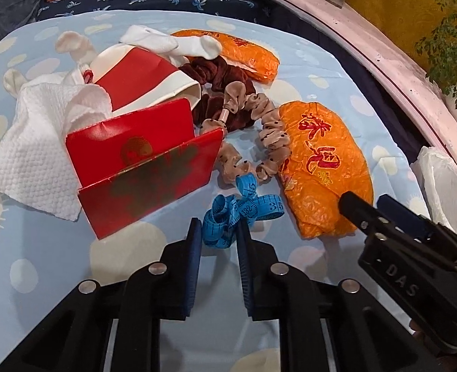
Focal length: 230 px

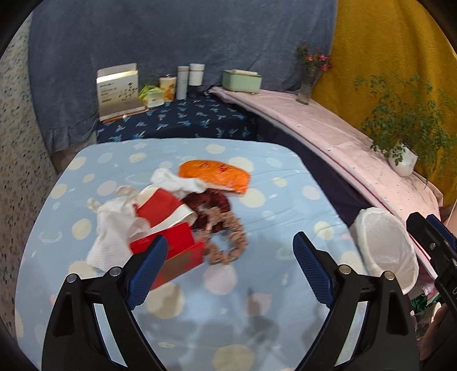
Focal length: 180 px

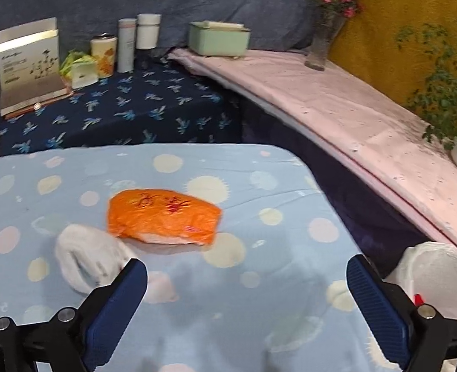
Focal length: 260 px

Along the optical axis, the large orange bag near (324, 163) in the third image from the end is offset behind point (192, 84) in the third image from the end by 35 millimeters.
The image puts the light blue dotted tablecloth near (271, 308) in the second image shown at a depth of 187 millimeters.
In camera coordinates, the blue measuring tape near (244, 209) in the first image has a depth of 121 millimeters.
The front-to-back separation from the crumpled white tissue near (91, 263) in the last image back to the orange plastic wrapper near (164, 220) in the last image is 59 millimeters.
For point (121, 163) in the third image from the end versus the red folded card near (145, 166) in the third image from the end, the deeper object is point (121, 163) in the third image from the end.
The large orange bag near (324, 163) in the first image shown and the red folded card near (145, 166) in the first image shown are 143 millimeters apart.
